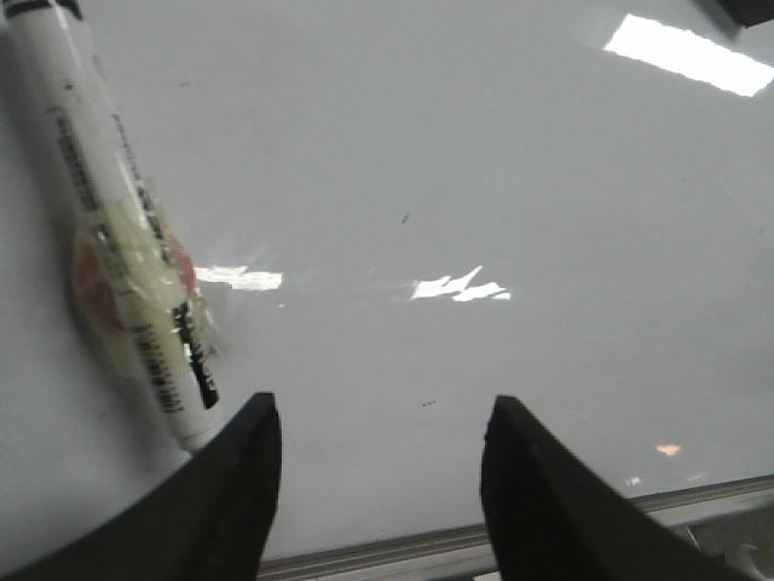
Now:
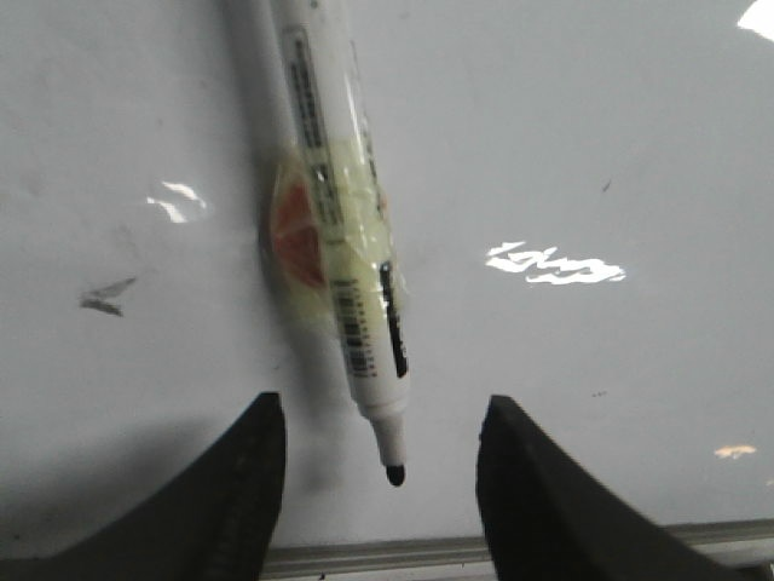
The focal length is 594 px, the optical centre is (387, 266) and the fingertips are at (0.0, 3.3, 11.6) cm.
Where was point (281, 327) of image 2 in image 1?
[100, 376]
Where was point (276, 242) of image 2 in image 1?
[79, 298]
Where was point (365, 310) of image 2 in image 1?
[164, 351]
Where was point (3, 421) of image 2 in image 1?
out of view
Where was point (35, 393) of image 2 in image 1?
out of view
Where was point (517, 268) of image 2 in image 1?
[332, 297]
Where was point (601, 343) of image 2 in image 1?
[424, 355]
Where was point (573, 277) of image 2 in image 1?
[388, 300]
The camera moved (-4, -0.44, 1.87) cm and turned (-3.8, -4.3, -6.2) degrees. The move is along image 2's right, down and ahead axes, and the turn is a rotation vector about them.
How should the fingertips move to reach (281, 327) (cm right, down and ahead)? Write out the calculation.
In image 1: (100, 376)
Lens distortion: small
Corrected for the turn = (100, 376) rotated by (3.8, 4.3, 6.2) degrees = (148, 305)
Disparity in x = 148 − 281 = -133 px
Pixels from centre = 148 − 387 = -239 px
Depth = (focal length × move right − pixels from centre × move ahead) ÷ disparity = (594 × (-4) − (-239) × 1.87) ÷ (-133) = (-2376 − (-446.93)) ÷ (-133) = -1929.07 ÷ (-133) = 14.5 cm
Right of the camera = (x − centre x) × depth ÷ focal length = (281 − 387) × 14.5 ÷ 594 = -2.6 cm
Down from the camera = (y − centre y) × depth ÷ focal length = (327 − 266) × 14.5 ÷ 594 = 1.5 cm
Offset = (right, down, depth) − fingertips = (-2.6, 1.5, 14.5) − (0.0, 3.3, 11.6) = (-2.6, -1.8, 2.9) cm
Between the fingers? no
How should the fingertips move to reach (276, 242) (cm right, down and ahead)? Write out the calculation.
In image 1: (79, 298)
Lens distortion: small
Corrected for the turn = (79, 298) rotated by (3.8, 4.3, 6.2) degrees = (134, 228)
Disparity in x = 134 − 276 = -142 px
Pixels from centre = 134 − 387 = -253 px
Depth = (focal length × move right − pixels from centre × move ahead) ÷ disparity = (594 × (-4) − (-253) × 1.87) ÷ (-142) = (-2376 − (-473.11)) ÷ (-142) = -1902.89 ÷ (-142) = 13.4 cm
Right of the camera = (x − centre x) × depth ÷ focal length = (276 − 387) × 13.4 ÷ 594 = -2.5 cm
Down from the camera = (y − centre y) × depth ÷ focal length = (242 − 266) × 13.4 ÷ 594 = -0.5 cm
Offset = (right, down, depth) − fingertips = (-2.5, -0.5, 13.4) − (0.0, 3.3, 11.6) = (-2.5, -3.8, 1.8) cm
Between the fingers? no
